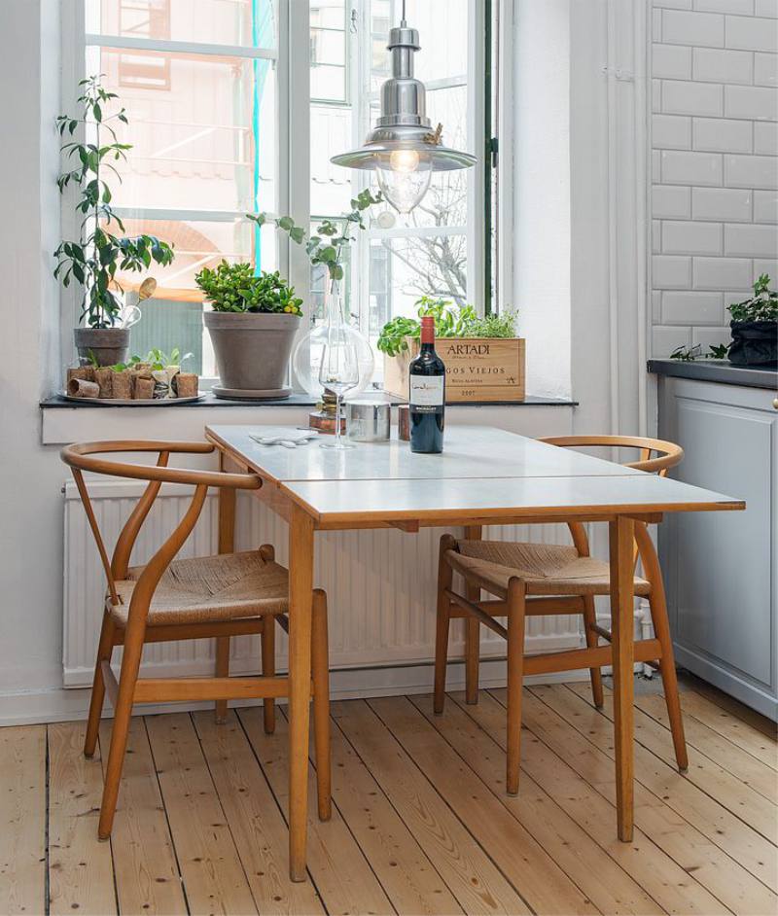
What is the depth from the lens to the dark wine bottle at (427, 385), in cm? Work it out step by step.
Opposite edges: (427, 316), (427, 454)
True span across the line of sight ≈ 33.5 cm
Span in pixels = 454 − 316 = 138 px
Focal length ≈ 1100 px
Distance = focal length × true span ÷ span in pixels = 1100 × 33.5 ÷ 138 = 267.0 cm
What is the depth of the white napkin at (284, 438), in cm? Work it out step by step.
Opposite edges: (251, 440), (318, 433)
True span across the line of sight ≈ 17.4 cm
Span in pixels = √((318 − 251)² + (440 − 433)²) = 67 px
Distance = focal length × true span ÷ span in pixels = 1100 × 17.4 ÷ 67 = 285.7 cm
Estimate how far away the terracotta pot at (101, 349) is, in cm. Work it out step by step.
Opposite edges: (74, 342), (128, 342)
True span across the line of sight ≈ 16.3 cm
Span in pixels = 128 − 74 = 54 px
Distance = focal length × true span ÷ span in pixels = 1100 × 16.3 ÷ 54 = 332.0 cm
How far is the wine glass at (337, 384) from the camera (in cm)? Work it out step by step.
Opposite edges: (338, 340), (338, 449)
True span across the line of sight ≈ 28.0 cm
Span in pixels = 449 − 340 = 109 px
Distance = focal length × true span ÷ span in pixels = 1100 × 28.0 ÷ 109 = 282.6 cm
